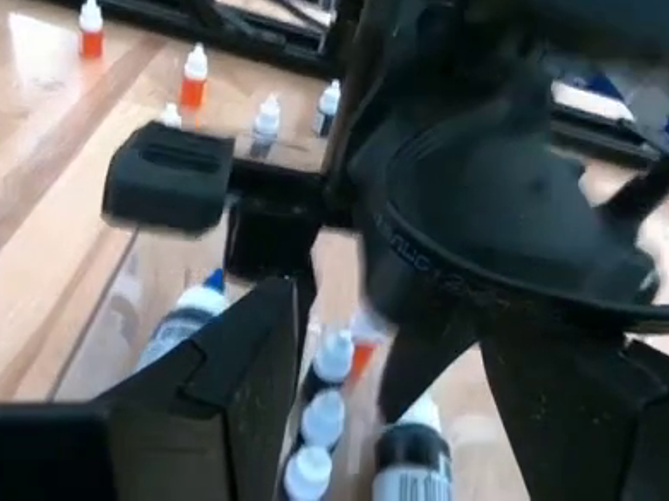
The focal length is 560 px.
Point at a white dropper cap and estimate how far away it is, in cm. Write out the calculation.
Pixel: (325, 409)
Edges: (302, 414), (344, 420)
Apparent size = sqrt((344 - 302)^2 + (420 - 414)^2) = 42 px
Real size ≈ 1.8 cm
Distance from the camera = focal length * real size / apparent size = 560 * 1.8 / 42 = 24.0 cm
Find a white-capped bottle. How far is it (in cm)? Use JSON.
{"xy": [201, 305], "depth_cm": 26.7}
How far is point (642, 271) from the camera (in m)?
0.116
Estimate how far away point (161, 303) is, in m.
0.293
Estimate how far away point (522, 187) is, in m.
0.117
